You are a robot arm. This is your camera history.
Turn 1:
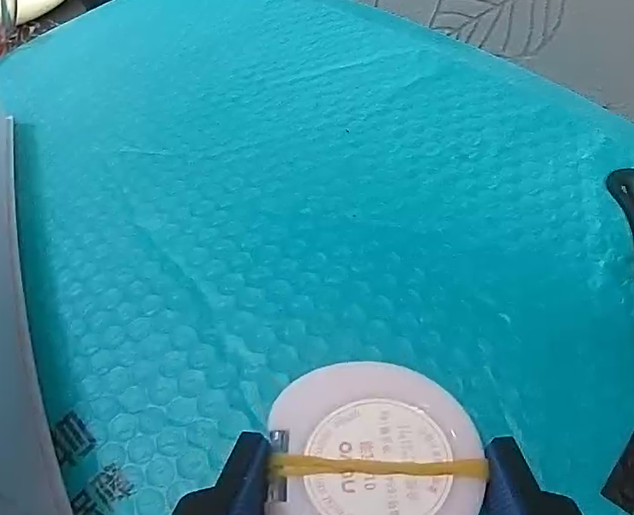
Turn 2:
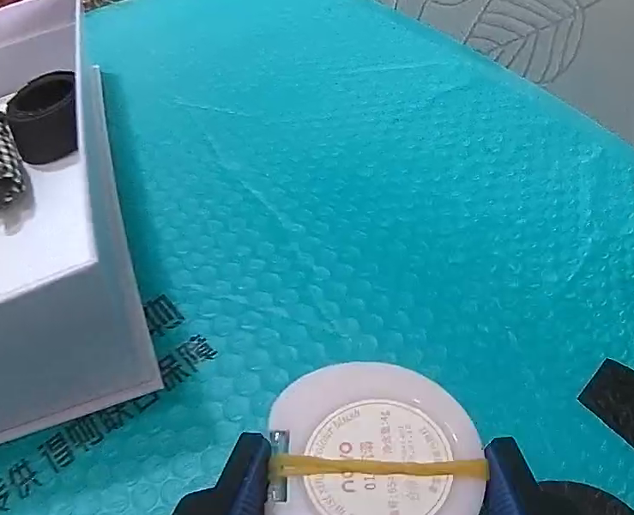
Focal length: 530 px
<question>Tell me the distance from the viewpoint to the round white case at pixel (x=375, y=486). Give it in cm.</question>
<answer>Roughly 10.5cm.</answer>
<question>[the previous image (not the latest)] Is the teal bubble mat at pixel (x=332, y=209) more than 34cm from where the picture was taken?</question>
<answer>No.</answer>
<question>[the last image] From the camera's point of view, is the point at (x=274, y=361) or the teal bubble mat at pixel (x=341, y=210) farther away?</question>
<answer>The teal bubble mat at pixel (x=341, y=210).</answer>
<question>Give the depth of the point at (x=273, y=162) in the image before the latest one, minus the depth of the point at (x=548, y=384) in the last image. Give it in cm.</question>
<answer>3.5cm.</answer>
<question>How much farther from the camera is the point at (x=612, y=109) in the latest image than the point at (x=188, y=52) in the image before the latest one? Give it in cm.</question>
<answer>9.2cm.</answer>
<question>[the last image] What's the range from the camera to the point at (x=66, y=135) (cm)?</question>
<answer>Roughly 21.9cm.</answer>
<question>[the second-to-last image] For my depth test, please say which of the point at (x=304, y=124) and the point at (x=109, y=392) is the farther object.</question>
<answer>The point at (x=304, y=124).</answer>
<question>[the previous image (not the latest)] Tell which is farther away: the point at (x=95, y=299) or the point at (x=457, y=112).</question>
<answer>The point at (x=457, y=112).</answer>
